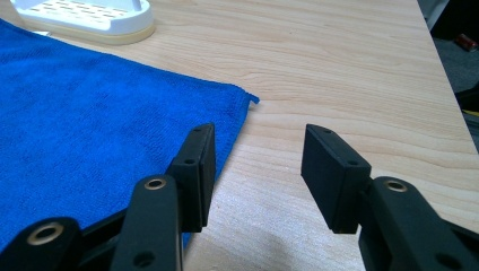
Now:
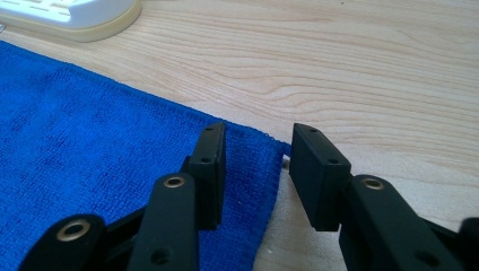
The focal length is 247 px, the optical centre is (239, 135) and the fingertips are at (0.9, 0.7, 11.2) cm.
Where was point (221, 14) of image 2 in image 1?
[212, 35]
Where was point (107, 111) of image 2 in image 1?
[137, 80]
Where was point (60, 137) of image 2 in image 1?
[105, 92]
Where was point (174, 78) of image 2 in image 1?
[180, 66]
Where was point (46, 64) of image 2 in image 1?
[91, 54]
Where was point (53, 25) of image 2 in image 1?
[93, 32]
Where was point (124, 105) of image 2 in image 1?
[148, 78]
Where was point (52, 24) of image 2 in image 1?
[92, 31]
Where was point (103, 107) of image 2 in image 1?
[133, 78]
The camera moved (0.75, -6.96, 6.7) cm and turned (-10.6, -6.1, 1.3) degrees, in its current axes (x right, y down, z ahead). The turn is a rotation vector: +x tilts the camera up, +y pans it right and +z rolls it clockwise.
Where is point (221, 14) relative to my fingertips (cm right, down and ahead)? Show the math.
Match in image 1: (212, 35)
Lens distortion: small
With the camera's turn undone = (212, 35) rotated by (10.6, 6.1, -1.3) degrees = (234, -22)
Disparity in y = -22 - 14 = -36 px
Pixels from centre = -22 - 135 = -157 px
Depth = (focal length × move down - pixels from centre × move ahead) / disparity = (247 × (-6.96) - (-157) × 6.7) / (-36) = (-1719.12 - (-1051.9)) / (-36) = -667.22 / (-36) = 18.5 cm
Right of the camera = (x - centre x) × depth / focal length = (221 - 239) × 18.5 / 247 = -1.3 cm
Down from the camera = (y - centre y) × depth / focal length = (14 - 135) × 18.5 / 247 = -9.1 cm
Offset = (right, down, depth) - fingertips = (-1.3, -9.1, 18.5) - (0.9, 0.7, 11.2) = (-2.2, -9.8, 7.3) cm
Would closing now pinch that exact spot? no
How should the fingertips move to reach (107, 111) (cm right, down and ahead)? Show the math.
Match in image 1: (137, 80)
Lens distortion: small
With the camera's turn undone = (137, 80) rotated by (10.6, 6.1, -1.3) degrees = (160, 35)
Disparity in y = 35 - 111 = -76 px
Pixels from centre = 35 - 135 = -100 px
Depth = (focal length × move down - pixels from centre × move ahead) / disparity = (247 × (-6.96) - (-100) × 6.7) / (-76) = (-1719.12 - (-670)) / (-76) = -1049.12 / (-76) = 13.8 cm
Right of the camera = (x - centre x) × depth / focal length = (107 - 239) × 13.8 / 247 = -7.4 cm
Down from the camera = (y - centre y) × depth / focal length = (111 - 135) × 13.8 / 247 = -1.3 cm
Offset = (right, down, depth) - fingertips = (-7.4, -1.3, 13.8) - (0.9, 0.7, 11.2) = (-8.3, -2.0, 2.6) cm
Would closing now pinch that exact spot? no
